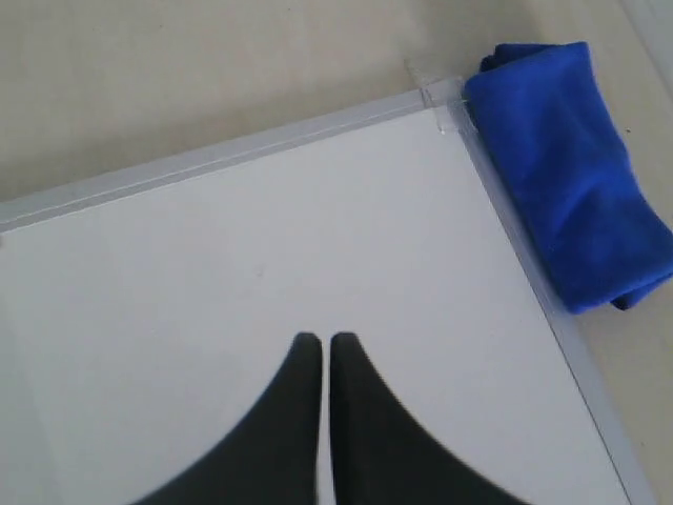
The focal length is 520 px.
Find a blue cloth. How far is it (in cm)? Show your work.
Location: (538, 110)
Endpoints: (513, 45), (631, 305)
Size in the image = √((631 − 513)² + (305 − 45)²) = 286 px
True size ≈ 16.1 cm
Distance = focal length × true size / size in the image = 520 × 16.1 / 286 = 29.3 cm
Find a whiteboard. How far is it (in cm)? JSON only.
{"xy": [155, 305], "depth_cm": 24.2}
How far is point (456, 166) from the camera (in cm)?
30.7
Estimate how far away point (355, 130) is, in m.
0.30
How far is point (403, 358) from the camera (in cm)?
26.8
